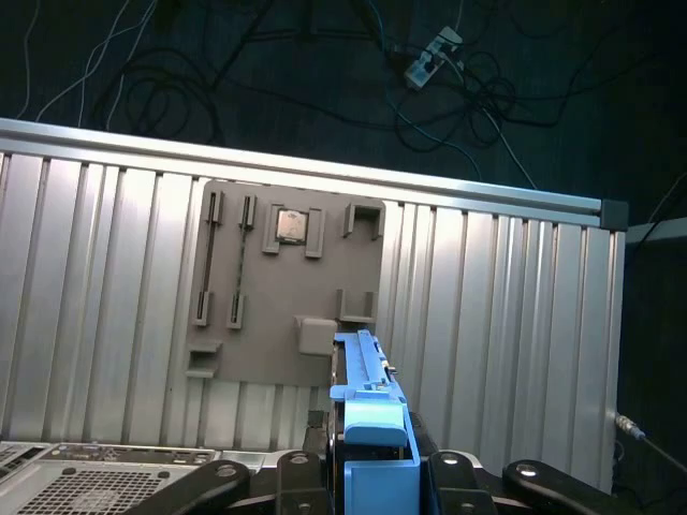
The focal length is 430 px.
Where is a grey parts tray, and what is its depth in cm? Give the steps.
Position in the image: (287, 267)
Edge pixels: (275, 383), (295, 189)
Apparent span = √((295 − 275)² + (383 − 189)²) = 195 px
Physical span ≈ 21.7 cm
Depth = focal length × physical span / apparent span = 430 × 21.7 / 195 = 47.9 cm
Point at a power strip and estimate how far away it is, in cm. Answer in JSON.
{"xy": [447, 42], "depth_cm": 138.9}
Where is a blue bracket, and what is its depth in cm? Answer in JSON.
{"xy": [384, 485], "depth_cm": 10.7}
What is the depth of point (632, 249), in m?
1.23
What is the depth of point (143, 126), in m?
1.28
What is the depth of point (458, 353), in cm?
50.4
